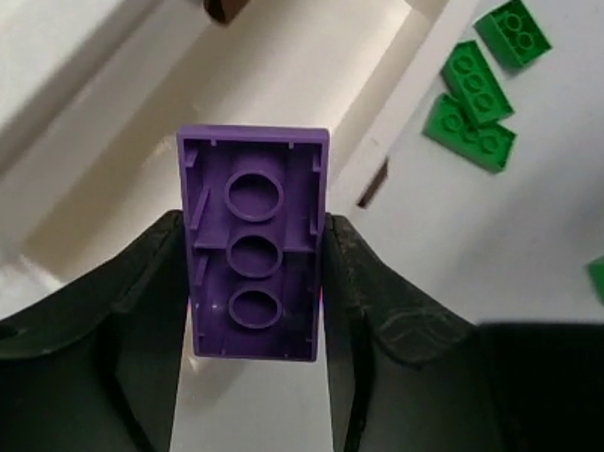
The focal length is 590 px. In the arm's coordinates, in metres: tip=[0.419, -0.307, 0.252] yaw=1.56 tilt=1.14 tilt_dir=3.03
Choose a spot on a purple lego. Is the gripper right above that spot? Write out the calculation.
Purple lego: at (255, 243)
Where the gripper would land: (256, 227)
Error right in the picture ≈ -0.002 m
Error up in the picture ≈ -0.005 m
Picture right, in the arm's axes = (cos(yaw), sin(yaw)) = (cos(1.56), sin(1.56)) = (0.011, 1.000)
Picture up, in the arm's axes = (-sin(yaw), cos(yaw)) = (-1.000, 0.011)
Move = error right · picture right + error up · picture up = -0.002 · (0.011, 1.000) + (-0.005) · (-1.000, 0.011) = (0.005, -0.002) m
Target = tip + move = (0.419, -0.307) + (0.005, -0.002) = (0.424, -0.309) m
Length of the move = √(0.005² + (-0.002)²) = 0.005 m
Lined up (within 0.02 m)? 0.005 < 0.02, so yes
